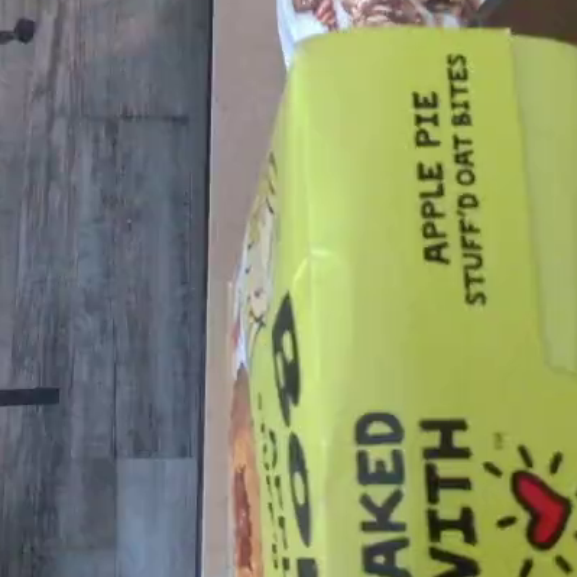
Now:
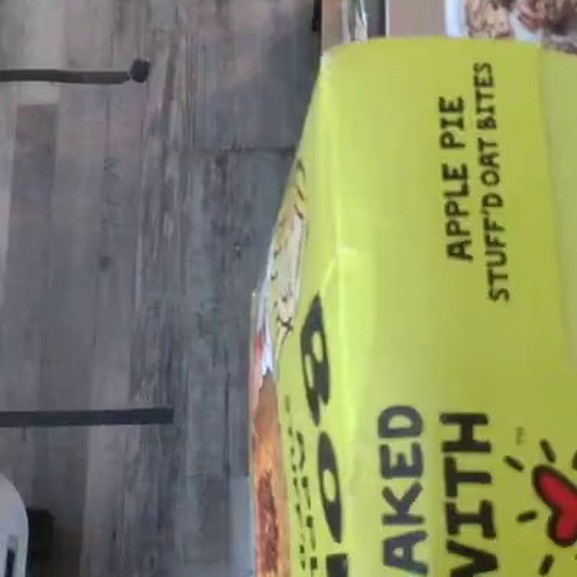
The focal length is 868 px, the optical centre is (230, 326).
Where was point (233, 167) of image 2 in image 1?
[124, 135]
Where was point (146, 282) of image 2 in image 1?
[30, 256]
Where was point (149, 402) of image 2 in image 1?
[32, 382]
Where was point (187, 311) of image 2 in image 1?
[73, 286]
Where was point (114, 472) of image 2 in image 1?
out of view
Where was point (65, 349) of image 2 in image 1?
out of view
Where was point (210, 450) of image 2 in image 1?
[96, 432]
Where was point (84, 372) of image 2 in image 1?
out of view
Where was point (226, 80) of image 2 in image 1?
[117, 43]
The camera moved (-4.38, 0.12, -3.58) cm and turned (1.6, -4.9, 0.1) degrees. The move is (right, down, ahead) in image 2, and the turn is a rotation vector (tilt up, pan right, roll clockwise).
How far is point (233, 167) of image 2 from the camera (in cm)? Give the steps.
Same point in image 1: (124, 135)
Lens distortion: small
Corrected for the turn = (124, 135) rotated by (-1.6, 4.9, -0.1) degrees = (199, 162)
Shift in x = 199 - 233 = -34 px
Pixels from centre = 199 - 230 = -31 px
Depth = (focal length * move right - pixels from centre * move ahead) / shift = (868 * (-4.38) - (-31) * (-3.58)) / (-34) = (-3801.84 - 110.98) / (-34) = -3912.82 / (-34) = 115.1 cm
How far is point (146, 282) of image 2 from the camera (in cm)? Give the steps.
Same point in image 1: (30, 256)
Lens distortion: small
Corrected for the turn = (30, 256) rotated by (-1.6, 4.9, -0.1) degrees = (107, 282)
Shift in x = 107 - 146 = -39 px
Pixels from centre = 107 - 230 = -123 px
Depth = (focal length * move right - pixels from centre * move ahead) / shift = (868 * (-4.38) - (-123) * (-3.58)) / (-39) = (-3801.84 - 440.34) / (-39) = -4242.18 / (-39) = 108.8 cm
